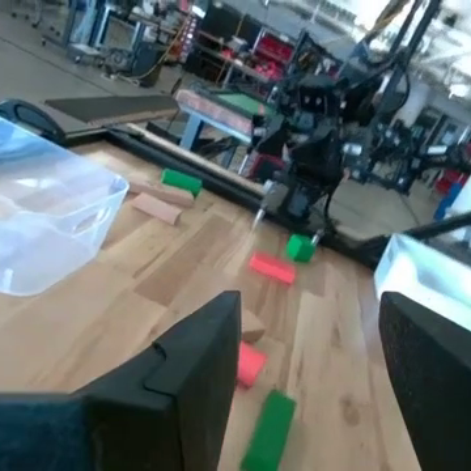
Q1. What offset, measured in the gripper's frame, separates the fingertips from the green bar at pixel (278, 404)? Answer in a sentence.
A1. The TCP reaches the green bar at pixel (278, 404) after a tool-frame translation of 12 mm left, 181 mm down and 173 mm forward.

